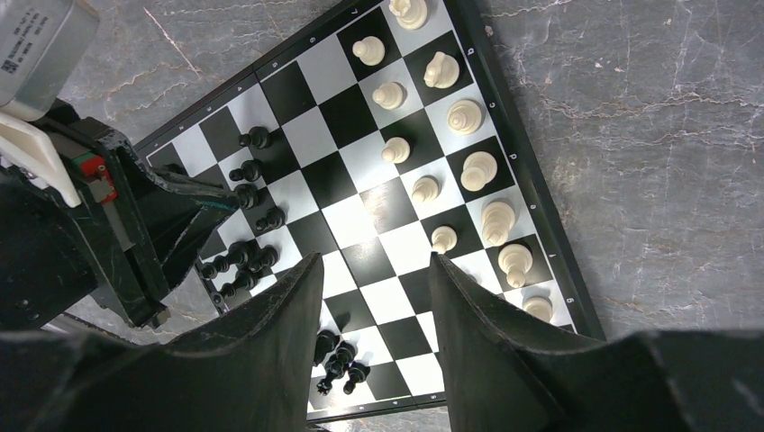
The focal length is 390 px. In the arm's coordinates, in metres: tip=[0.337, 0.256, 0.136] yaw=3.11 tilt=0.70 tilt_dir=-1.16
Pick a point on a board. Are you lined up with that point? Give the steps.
Board: at (301, 94)
Where the gripper would land if lowered straight down: (433, 202)
Gap right in the picture ≈ -0.088 m
Gap up in the picture ≈ 0.068 m
Picture right, in the arm's axes = (cos(yaw), sin(yaw)) = (cos(3.11), sin(3.11)) = (-1.000, 0.032)
Picture up, in the arm's axes = (-sin(yaw), cos(yaw)) = (-0.032, -1.000)
Move = gap right · picture right + gap up · picture up = -0.088 · (-1.000, 0.032) + 0.068 · (-0.032, -1.000) = (0.086, -0.071) m
New position = tip + move = (0.337, 0.256) + (0.086, -0.071) = (0.423, 0.185) m
Distance to move = √(0.086² + (-0.071)²) = 0.112 m
Lined up (within 0.02 m)? 0.112 ≥ 0.02, so no
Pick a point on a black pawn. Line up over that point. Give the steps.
Black pawn: at (256, 139)
Where the gripper would land if lowered straight down: (433, 202)
Gap right in the picture ≈ -0.123 m
Gap up in the picture ≈ 0.039 m
Picture right, in the arm's axes = (cos(yaw), sin(yaw)) = (cos(3.11), sin(3.11)) = (-1.000, 0.032)
Picture up, in the arm's axes = (-sin(yaw), cos(yaw)) = (-0.032, -1.000)
Move = gap right · picture right + gap up · picture up = -0.123 · (-1.000, 0.032) + 0.039 · (-0.032, -1.000) = (0.122, -0.043) m
New position = tip + move = (0.337, 0.256) + (0.122, -0.043) = (0.459, 0.213) m
Distance to move = √(0.122² + (-0.043)²) = 0.129 m
Lined up before the move (within 0.02 m)? 0.129 ≥ 0.02, so no
